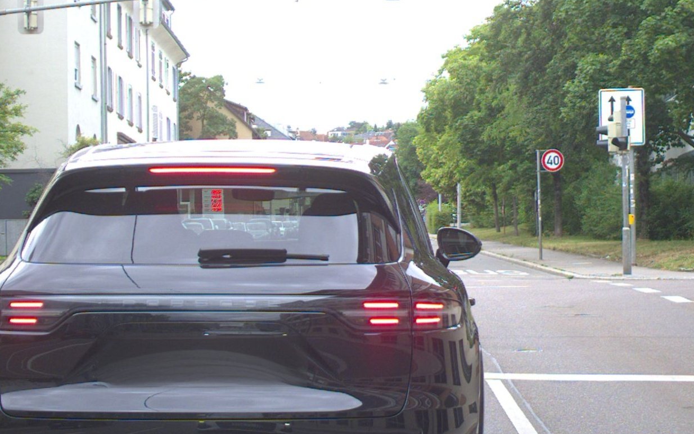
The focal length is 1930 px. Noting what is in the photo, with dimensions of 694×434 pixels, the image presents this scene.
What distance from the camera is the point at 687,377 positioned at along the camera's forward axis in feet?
50.6

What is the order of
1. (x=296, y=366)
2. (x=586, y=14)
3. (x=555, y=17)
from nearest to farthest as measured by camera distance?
(x=296, y=366), (x=586, y=14), (x=555, y=17)

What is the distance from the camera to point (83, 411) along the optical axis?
6416 mm

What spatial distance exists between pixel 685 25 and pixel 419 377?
37170mm

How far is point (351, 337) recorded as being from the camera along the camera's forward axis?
648 centimetres

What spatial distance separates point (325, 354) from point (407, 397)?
0.32 m

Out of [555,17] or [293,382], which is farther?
[555,17]

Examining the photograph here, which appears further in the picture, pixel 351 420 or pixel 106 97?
pixel 106 97

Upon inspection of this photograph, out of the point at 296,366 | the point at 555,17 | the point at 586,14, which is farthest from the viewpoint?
the point at 555,17

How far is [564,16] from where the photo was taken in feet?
180

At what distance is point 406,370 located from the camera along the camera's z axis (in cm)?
659

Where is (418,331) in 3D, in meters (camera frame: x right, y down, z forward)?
(0.25, 0.39, 6.57)

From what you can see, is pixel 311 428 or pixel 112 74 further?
pixel 112 74

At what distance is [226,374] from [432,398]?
2.29ft

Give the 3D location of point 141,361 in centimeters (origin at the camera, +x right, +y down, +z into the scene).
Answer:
(-68, 48, 644)

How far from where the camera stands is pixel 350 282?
258 inches

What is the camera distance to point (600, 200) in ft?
241

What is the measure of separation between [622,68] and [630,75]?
0.41m

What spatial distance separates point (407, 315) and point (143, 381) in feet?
3.03

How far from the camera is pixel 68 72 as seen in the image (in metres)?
69.8

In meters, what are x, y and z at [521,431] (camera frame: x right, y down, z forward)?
(1.06, 1.30, 11.75)

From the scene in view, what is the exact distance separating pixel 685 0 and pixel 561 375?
29116mm

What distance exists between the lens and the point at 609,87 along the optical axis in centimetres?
4468
